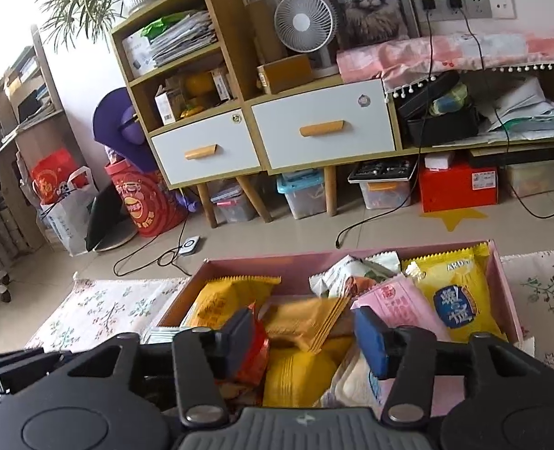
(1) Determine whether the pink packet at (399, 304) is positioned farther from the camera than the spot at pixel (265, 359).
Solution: Nope.
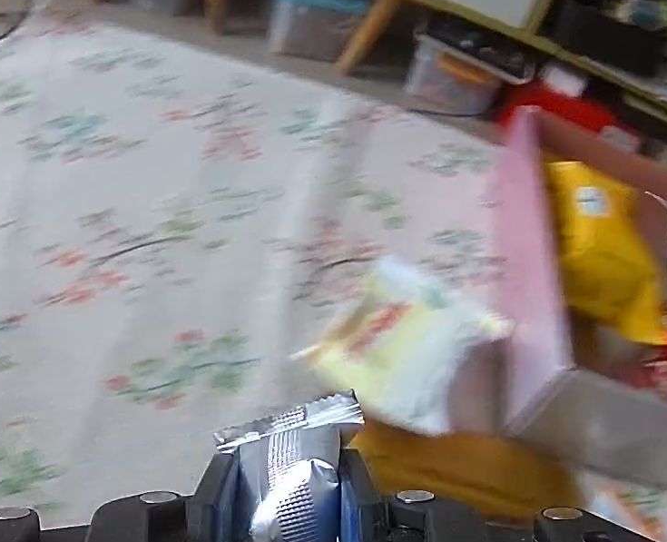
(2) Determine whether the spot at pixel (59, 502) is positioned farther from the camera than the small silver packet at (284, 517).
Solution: Yep.
